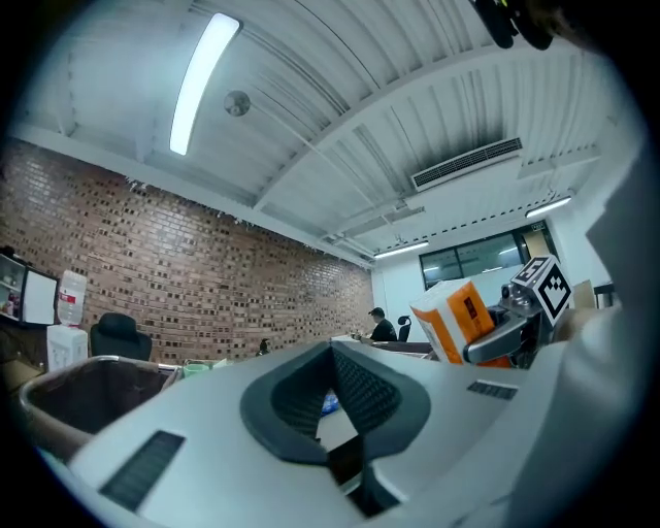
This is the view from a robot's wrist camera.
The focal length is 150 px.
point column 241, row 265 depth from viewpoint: 281 cm.
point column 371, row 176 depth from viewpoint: 303 cm.
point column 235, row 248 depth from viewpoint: 278 cm.
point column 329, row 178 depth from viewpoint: 303 cm.
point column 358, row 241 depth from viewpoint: 591 cm.
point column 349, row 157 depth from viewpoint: 257 cm.
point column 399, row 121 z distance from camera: 187 cm.
